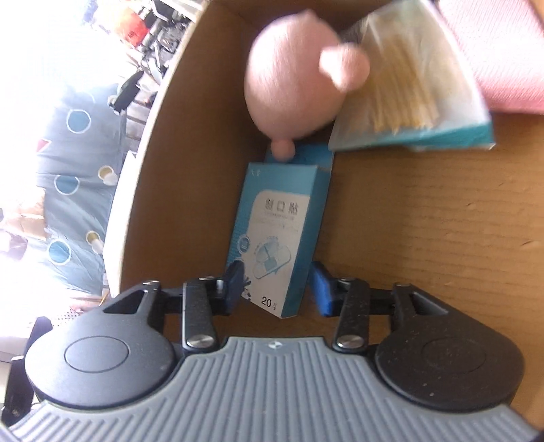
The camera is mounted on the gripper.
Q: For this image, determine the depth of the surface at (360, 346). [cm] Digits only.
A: 5.5
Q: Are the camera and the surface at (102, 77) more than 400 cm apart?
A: no
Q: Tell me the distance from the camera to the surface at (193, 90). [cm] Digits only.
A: 18.0
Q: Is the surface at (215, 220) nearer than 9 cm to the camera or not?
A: no
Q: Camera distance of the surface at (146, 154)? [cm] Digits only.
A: 16.0
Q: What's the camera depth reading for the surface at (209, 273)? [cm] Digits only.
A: 20.2
